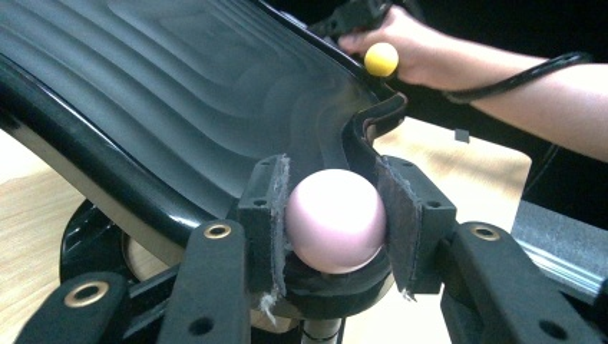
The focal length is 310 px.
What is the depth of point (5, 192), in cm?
29.7
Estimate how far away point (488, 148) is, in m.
0.465
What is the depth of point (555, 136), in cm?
34.2
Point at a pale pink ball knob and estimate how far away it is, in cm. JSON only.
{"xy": [327, 248], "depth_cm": 8.0}
